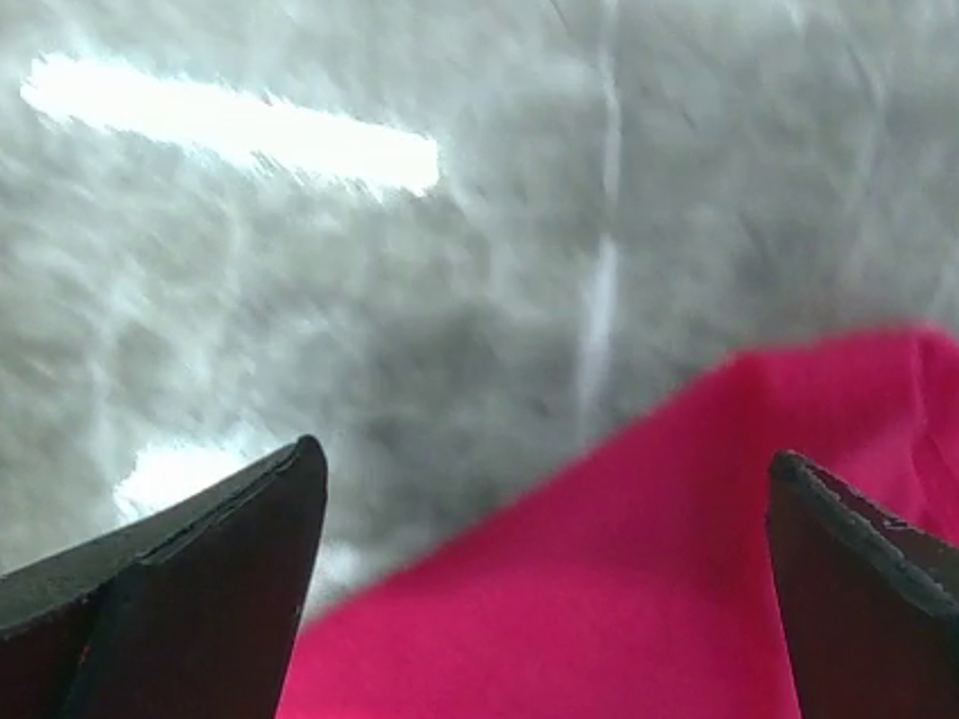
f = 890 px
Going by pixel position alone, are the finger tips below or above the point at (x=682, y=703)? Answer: above
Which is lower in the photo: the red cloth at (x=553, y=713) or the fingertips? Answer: the red cloth at (x=553, y=713)
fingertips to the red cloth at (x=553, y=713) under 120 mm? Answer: yes
